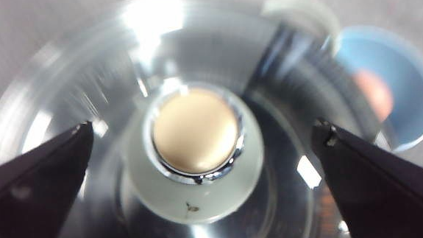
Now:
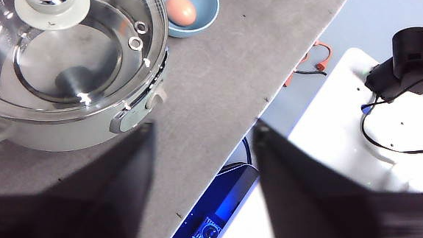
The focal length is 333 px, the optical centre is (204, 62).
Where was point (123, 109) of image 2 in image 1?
out of view
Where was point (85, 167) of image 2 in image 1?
on the gripper
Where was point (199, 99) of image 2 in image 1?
out of view
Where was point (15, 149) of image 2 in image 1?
out of view
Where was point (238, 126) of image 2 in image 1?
out of view
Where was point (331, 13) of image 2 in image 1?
out of view
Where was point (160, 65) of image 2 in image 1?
out of view
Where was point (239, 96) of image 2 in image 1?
out of view
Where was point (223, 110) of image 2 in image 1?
out of view
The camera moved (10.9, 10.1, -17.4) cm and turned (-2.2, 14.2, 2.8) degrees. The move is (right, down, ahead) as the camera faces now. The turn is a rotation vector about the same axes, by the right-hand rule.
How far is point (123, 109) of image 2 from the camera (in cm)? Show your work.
Same point in image 1: out of view, so can't triangulate
Depth ≈ 36.8 cm
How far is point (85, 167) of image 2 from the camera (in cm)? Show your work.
Same point in image 1: it moves with the camera, so can't triangulate
Depth ≈ 9.2 cm
